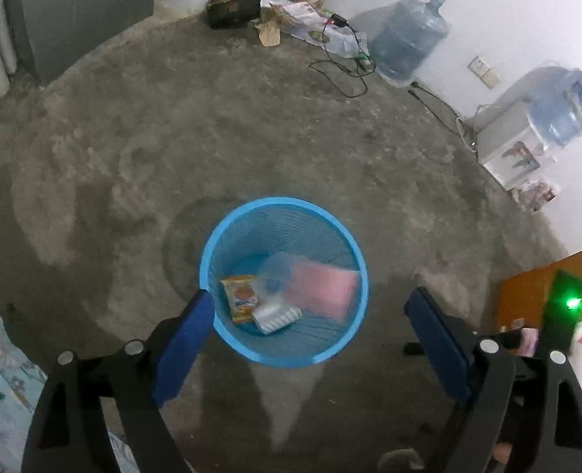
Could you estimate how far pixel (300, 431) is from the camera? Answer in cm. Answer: 49.1 cm.
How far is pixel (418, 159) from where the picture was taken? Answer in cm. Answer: 88.4 cm.
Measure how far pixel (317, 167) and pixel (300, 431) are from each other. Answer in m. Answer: 0.664 m.
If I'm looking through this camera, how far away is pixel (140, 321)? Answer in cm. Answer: 47.6 cm.
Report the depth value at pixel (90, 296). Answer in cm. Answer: 45.2 cm.
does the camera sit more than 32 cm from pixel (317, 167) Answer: Yep.
